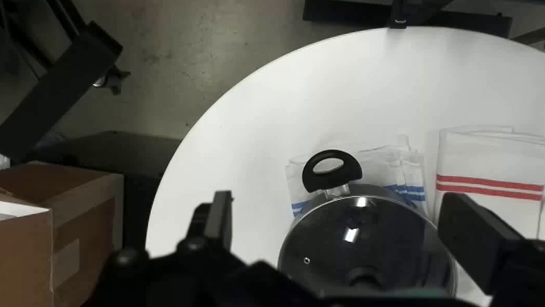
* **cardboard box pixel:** (13, 264)
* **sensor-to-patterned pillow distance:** No patterned pillow in view.
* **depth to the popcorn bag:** No popcorn bag in this image.
